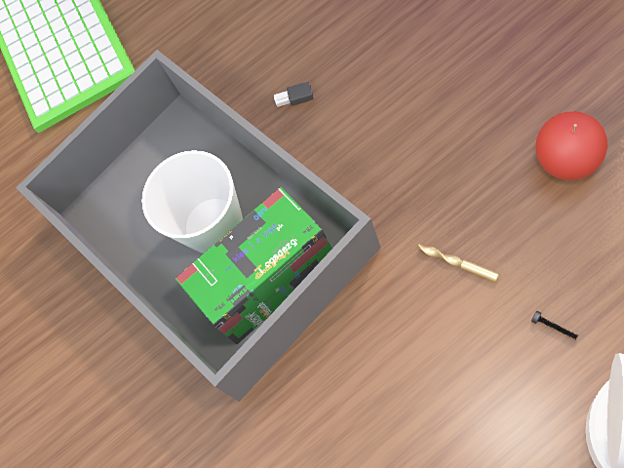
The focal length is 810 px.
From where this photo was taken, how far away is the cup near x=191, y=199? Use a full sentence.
Relative to the camera, the cup near x=191, y=199 sits at a depth of 82.9 cm.
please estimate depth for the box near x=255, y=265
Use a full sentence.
The distance between the lens and the box near x=255, y=265 is 72.5 cm.
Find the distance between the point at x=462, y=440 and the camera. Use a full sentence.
The z-distance from the camera to the point at x=462, y=440 is 71.0 cm.
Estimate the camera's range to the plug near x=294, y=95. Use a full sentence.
Looking through the camera, the plug near x=294, y=95 is about 85.9 cm away.
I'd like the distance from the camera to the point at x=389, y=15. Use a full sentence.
The estimated depth of the point at x=389, y=15 from the camera is 88.7 cm.
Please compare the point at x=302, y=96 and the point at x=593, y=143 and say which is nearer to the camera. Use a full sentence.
Depth-wise, of the point at x=302, y=96 and the point at x=593, y=143, the nearer is the point at x=593, y=143.
